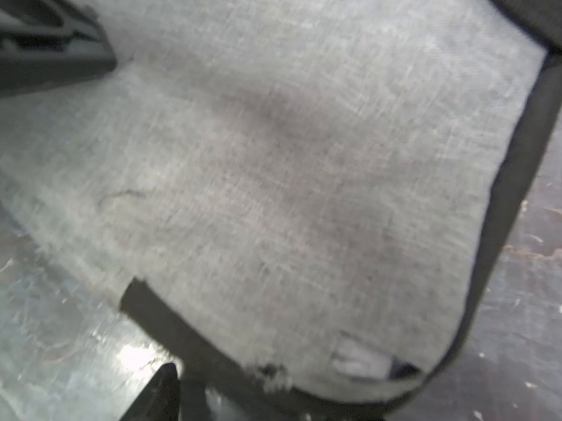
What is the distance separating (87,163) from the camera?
0.096 meters

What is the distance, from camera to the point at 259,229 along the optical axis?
0.302ft

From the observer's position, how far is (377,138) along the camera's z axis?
0.098 meters

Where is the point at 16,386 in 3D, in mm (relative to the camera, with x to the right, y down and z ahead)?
(-97, 60, 98)

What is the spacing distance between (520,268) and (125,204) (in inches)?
5.34

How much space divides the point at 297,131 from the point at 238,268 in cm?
4.5

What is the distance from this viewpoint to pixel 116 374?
0.327 feet

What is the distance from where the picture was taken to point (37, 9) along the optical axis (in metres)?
0.076

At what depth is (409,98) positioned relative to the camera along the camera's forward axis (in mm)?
100

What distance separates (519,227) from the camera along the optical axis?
114 mm

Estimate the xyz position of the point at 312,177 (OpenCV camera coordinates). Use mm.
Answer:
(9, -10, 96)

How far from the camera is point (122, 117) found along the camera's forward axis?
0.098m

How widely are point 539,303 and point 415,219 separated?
0.180ft

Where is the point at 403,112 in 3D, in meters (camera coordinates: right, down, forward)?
(0.038, -0.029, 0.099)

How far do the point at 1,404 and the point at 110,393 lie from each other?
0.137ft

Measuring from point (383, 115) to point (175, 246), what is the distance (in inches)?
3.03

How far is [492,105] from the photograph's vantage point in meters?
0.103

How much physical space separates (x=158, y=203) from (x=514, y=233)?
0.406ft
